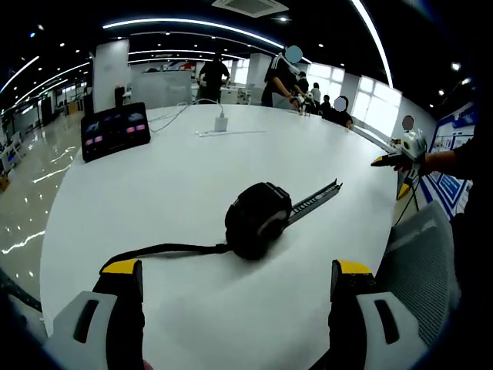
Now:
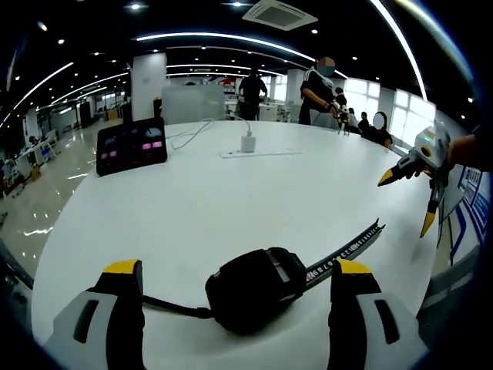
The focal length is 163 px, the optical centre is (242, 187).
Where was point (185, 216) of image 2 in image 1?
[182, 183]
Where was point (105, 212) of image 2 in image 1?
[103, 191]
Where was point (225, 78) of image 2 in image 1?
[185, 62]
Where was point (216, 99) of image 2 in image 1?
[181, 84]
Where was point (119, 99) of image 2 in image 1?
[79, 90]
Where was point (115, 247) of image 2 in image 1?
[124, 218]
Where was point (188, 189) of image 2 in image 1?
[177, 163]
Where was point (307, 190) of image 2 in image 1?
[275, 159]
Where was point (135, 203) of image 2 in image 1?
[132, 179]
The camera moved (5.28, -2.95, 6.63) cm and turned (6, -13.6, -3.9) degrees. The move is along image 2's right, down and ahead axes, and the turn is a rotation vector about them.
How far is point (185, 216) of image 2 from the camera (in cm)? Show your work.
Match in image 1: (182, 183)
Lens distortion: small
Corrected for the turn = (182, 183) rotated by (-6, 13.6, 3.9) degrees = (223, 197)
Shift in x = 223 − 185 = 38 px
Pixels from centre = 223 − 242 = -19 px
Depth = (focal length × move right − pixels from centre × move ahead) ÷ shift = (163 × 5.28 − (-19) × 6.63) ÷ 38 = (860.64 − (-125.97)) ÷ 38 = 986.61 ÷ 38 = 26.0 cm
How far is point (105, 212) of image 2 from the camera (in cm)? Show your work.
Match in image 1: (103, 191)
Lens distortion: too large to triangulate
Depth ≈ 23.8 cm
